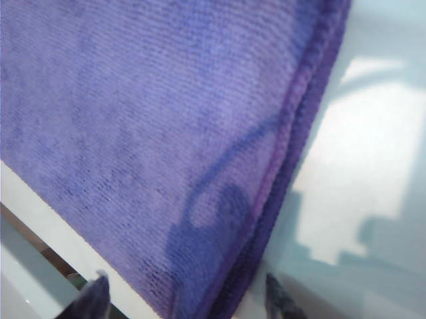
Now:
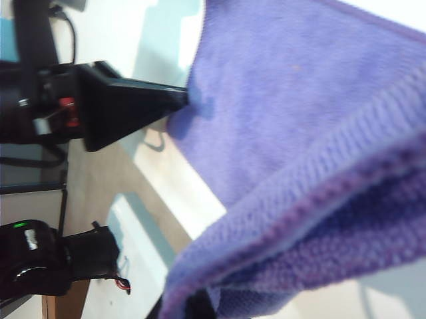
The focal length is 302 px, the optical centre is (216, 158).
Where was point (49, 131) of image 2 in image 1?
out of view
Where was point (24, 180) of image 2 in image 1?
out of view
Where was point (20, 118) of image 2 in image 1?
out of view
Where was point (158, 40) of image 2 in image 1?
out of view
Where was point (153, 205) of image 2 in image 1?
out of view
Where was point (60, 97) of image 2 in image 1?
out of view
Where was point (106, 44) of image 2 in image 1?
out of view
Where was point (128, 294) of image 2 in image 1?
out of view
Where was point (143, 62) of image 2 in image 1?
out of view
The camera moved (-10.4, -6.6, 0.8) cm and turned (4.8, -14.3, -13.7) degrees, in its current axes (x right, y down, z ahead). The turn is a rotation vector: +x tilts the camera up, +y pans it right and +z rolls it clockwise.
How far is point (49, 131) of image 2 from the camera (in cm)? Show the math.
Match in image 1: out of view, so can't triangulate
Depth ≈ 19.4 cm
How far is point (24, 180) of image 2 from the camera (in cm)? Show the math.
Match in image 1: out of view, so can't triangulate
Depth ≈ 349.8 cm
